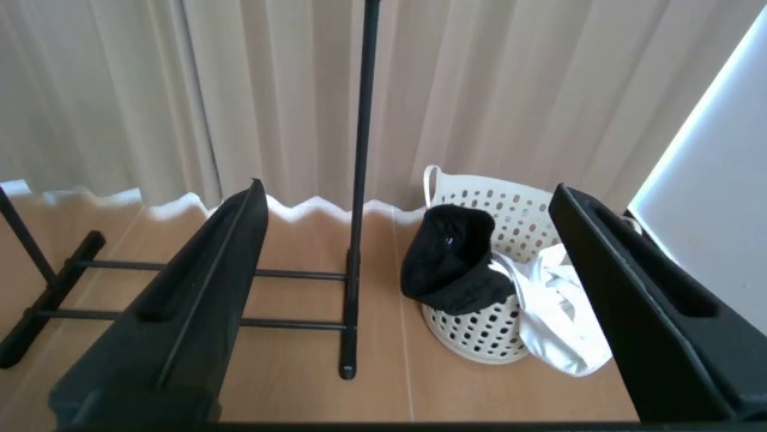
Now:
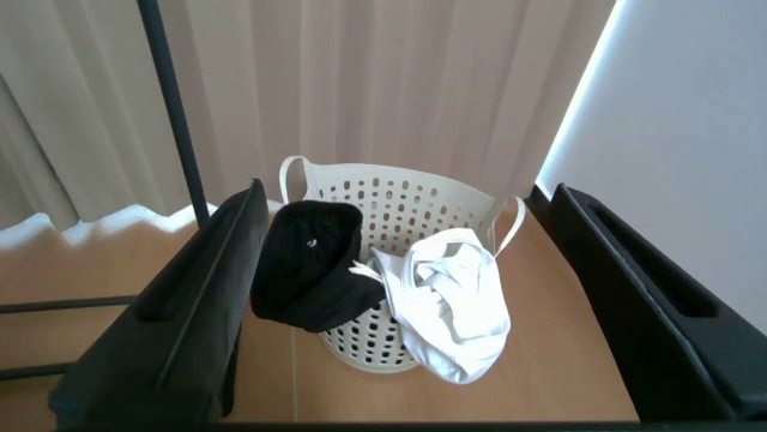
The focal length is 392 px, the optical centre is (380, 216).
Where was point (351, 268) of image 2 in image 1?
[489, 264]
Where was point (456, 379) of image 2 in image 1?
[572, 371]
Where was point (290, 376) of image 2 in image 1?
[403, 355]
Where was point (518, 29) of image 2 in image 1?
[633, 64]
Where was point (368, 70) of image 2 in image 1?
[489, 94]
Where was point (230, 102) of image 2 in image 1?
hidden
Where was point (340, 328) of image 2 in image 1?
[460, 317]
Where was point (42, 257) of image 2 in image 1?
[195, 230]
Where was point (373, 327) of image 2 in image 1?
[492, 318]
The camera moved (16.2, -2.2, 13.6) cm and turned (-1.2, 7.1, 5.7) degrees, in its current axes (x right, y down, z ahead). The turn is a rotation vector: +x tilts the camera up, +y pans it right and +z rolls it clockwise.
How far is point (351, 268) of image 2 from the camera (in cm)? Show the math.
Match in image 1: (489, 264)
Lens distortion: small
Without the rotation = (489, 264) rotated by (1.2, -7.1, -5.7) degrees = (442, 246)
Parallax in x = 442 - 351 = 91 px
Pixels from centre = 442 - 380 = 62 px
Depth = (focal length · move right - pixels from centre · move ahead) / parallax = (392 · 16.2 - 62 · 13.6) / 91 = (6350.4 - 843.2) / 91 = 5507.2 / 91 = 60.5 cm
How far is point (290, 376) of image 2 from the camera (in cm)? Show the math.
Match in image 1: (403, 355)
Lens distortion: small
Without the rotation = (403, 355) rotated by (1.2, -7.1, -5.7) degrees = (368, 345)
Parallax in x = 368 - 290 = 78 px
Pixels from centre = 368 - 380 = -12 px
Depth = (focal length · move right - pixels from centre · move ahead) / parallax = (392 · 16.2 - (-12) · 13.6) / 78 = (6350.4 - (-163.2)) / 78 = 6513.6 / 78 = 83.5 cm
